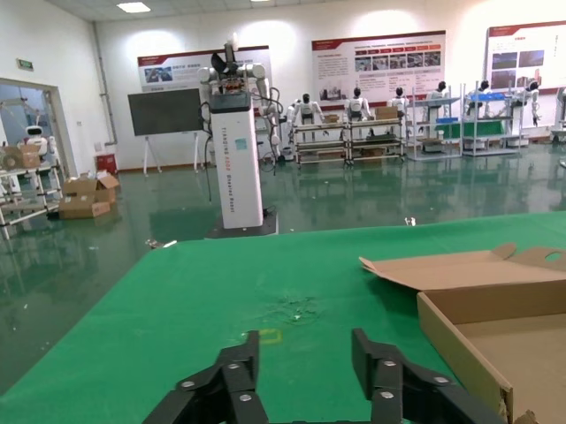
How far is the spot at pixel (224, 87) away from the point seen at (495, 327)? (in m) Roughly is fine.
=> 2.6
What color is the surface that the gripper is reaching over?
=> Green
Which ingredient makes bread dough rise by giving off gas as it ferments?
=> Yeast
The point seen at (495, 327): more than 1m from the lens or not? Answer yes or no.
=> No
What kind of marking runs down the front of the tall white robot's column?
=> Dark vertical lettering
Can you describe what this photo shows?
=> A dark two-fingered gripper reaches over a green-covered table with an open cardboard box on the right. Behind it is a large room with a shiny floor, where a tall white robot stands near a dark screen. Shelves, more robots and wall posters line the back of the room.
